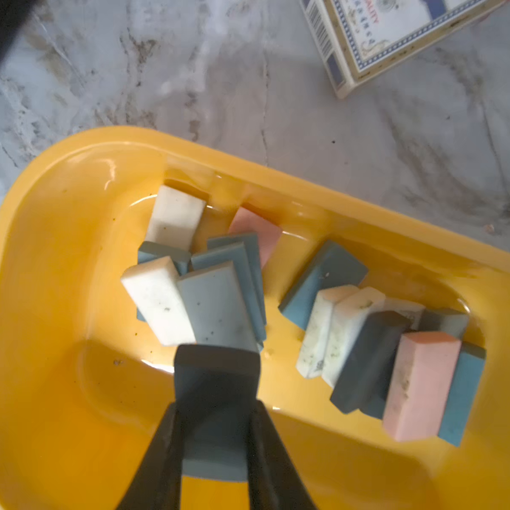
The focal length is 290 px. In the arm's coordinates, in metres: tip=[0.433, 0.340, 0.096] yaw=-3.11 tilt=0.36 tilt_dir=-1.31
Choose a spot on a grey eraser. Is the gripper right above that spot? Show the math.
Grey eraser: pixel (216, 370)
Where the gripper would land: (218, 417)
Error right in the picture ≈ 0.001 m
Error up in the picture ≈ 0.022 m
Picture right, in the arm's axes = (cos(yaw), sin(yaw)) = (cos(-3.11), sin(-3.11)) = (-1.000, -0.032)
Picture up, in the arm's axes = (-sin(yaw), cos(yaw)) = (0.032, -1.000)
Move = error right × picture right + error up × picture up = 0.001 × (-1.000, -0.032) + 0.022 × (0.032, -1.000) = (0.000, -0.022) m
New position = tip + move = (0.433, 0.340) + (0.000, -0.022) = (0.433, 0.318) m
Distance to move = √(0.000² + (-0.022)²) = 0.022 m
Lined up (within 0.02 m)? 0.022 ≥ 0.02, so no
